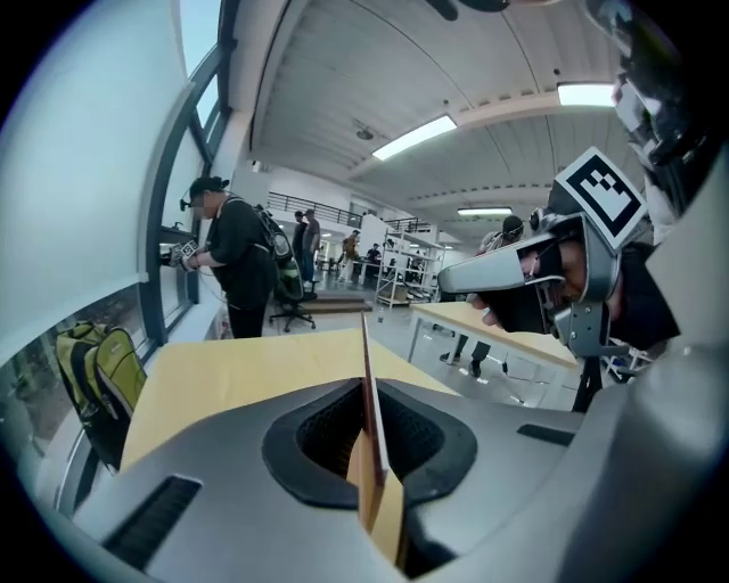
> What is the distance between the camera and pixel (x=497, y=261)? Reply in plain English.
Pixel (x=497, y=261) sits 0.11m from the camera.
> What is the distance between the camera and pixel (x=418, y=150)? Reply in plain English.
Pixel (x=418, y=150) sits 2.10m from the camera.
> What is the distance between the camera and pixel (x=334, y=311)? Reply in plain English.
Pixel (x=334, y=311) sits 3.02m from the camera.
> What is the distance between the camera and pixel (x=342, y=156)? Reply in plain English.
Pixel (x=342, y=156) sits 2.54m from the camera.
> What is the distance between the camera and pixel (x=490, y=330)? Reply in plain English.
Pixel (x=490, y=330) sits 0.78m from the camera.
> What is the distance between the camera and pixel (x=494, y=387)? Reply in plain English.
Pixel (x=494, y=387) sits 1.47m from the camera.
